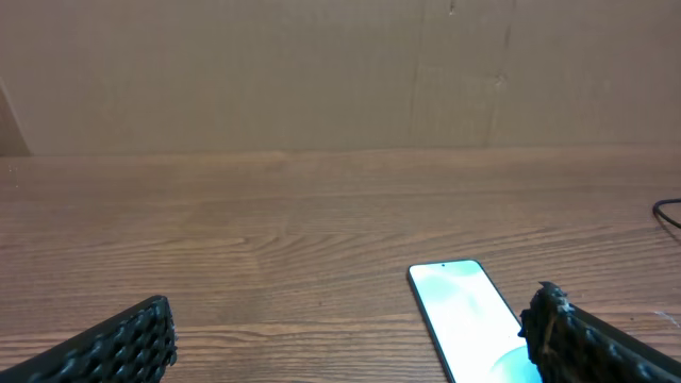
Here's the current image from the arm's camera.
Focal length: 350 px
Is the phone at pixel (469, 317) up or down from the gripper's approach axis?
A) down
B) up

A

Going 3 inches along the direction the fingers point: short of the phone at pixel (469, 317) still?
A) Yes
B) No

A

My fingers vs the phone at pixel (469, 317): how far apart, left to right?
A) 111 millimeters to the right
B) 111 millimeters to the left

A

